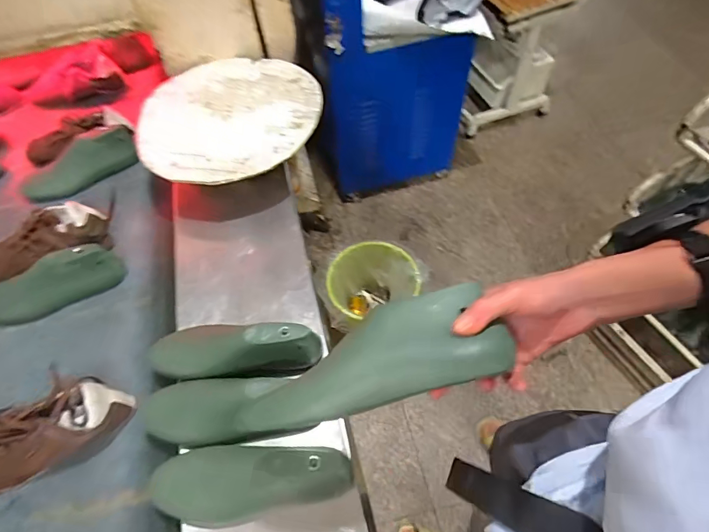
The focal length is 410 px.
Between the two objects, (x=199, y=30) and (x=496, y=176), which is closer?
(x=199, y=30)

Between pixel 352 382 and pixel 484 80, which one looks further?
pixel 484 80

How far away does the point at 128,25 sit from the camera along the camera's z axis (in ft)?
2.68

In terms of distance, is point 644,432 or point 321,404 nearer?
point 644,432

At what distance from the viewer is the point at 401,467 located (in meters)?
1.18

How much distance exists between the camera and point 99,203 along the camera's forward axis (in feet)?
3.08

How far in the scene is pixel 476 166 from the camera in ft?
5.68

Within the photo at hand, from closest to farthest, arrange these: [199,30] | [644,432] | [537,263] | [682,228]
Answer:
1. [644,432]
2. [682,228]
3. [199,30]
4. [537,263]

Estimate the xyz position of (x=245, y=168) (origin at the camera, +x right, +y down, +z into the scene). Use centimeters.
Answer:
(-19.6, -17.5, 74.2)

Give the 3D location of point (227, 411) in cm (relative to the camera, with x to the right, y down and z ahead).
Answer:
(-16.6, 19.1, 53.2)

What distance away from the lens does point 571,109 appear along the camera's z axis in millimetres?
1915

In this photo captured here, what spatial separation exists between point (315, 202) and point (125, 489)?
3.596 ft

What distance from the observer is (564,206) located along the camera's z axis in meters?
1.59

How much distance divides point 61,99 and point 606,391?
170.6 cm

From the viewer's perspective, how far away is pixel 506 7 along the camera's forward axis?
1561 mm

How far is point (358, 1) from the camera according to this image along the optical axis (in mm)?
1096

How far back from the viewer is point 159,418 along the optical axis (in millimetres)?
551

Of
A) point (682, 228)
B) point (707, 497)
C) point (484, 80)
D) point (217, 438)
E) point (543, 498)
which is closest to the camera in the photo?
point (707, 497)

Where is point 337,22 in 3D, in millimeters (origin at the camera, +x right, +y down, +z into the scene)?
(-47, -636, 1103)

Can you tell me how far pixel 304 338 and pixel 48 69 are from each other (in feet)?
3.59

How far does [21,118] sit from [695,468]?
1351mm

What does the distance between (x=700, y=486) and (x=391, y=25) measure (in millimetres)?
1234

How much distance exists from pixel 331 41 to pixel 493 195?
855mm
